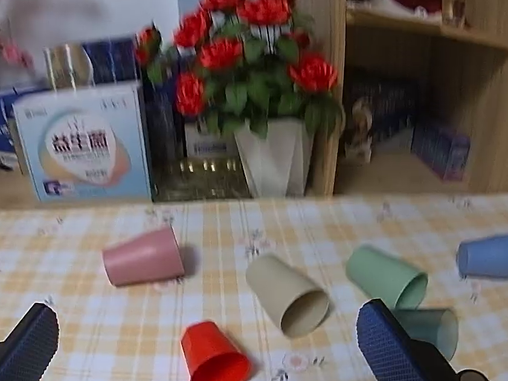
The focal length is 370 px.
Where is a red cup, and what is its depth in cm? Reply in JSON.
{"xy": [219, 369], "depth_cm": 38.1}
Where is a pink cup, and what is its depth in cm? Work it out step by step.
Location: (148, 258)
Opposite edges: (106, 273), (179, 250)
Size in the image = sqrt((179 - 106)^2 + (273 - 250)^2) = 77 px
Physical size: about 10.7 cm
Depth = focal length * physical size / size in the image = 370 * 10.7 / 77 = 51.4 cm
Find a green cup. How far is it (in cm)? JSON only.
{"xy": [383, 276], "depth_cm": 42.5}
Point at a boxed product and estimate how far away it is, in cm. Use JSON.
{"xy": [85, 143], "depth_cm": 73.7}
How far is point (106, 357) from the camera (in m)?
0.409
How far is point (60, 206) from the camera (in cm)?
80.9
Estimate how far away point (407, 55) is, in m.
0.868
